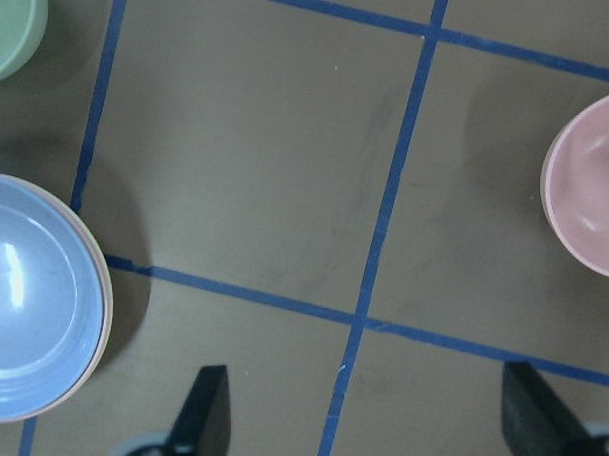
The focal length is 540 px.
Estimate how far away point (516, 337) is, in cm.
44.4
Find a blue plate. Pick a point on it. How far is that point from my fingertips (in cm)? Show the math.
Where the fingertips would meet: pixel (363, 384), depth: about 16.0 cm
Blue plate: pixel (23, 281), depth: about 44.3 cm
Forward = object depth - fingertip depth = 44.3 - 16.0 = 28.3 cm
Right of the fingertips: about -25.7 cm
Down from the fingertips: about 1.8 cm
Distance = sqrt(forward^2 + right^2 + down^2) = sqrt(28.3^2 + (-25.7)^2 + 1.8^2) = 38.3 cm
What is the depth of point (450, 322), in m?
0.44
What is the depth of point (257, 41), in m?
0.43
